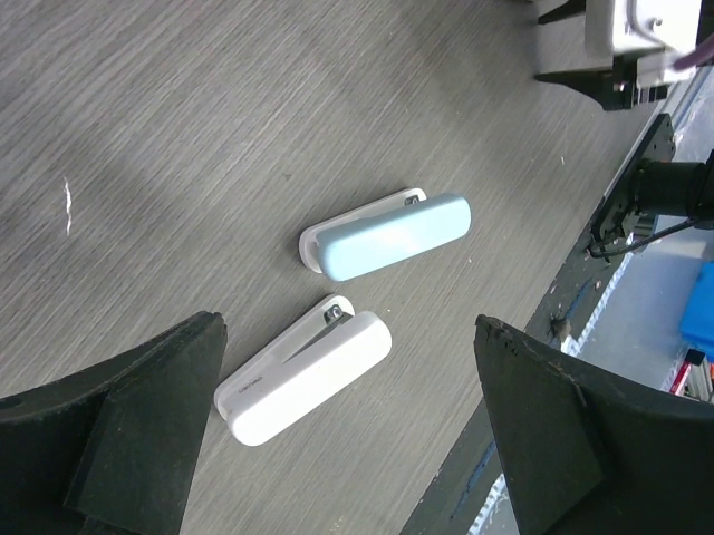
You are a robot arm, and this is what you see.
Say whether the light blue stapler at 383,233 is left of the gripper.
nope
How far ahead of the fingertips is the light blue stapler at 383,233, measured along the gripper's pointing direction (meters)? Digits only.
0.098
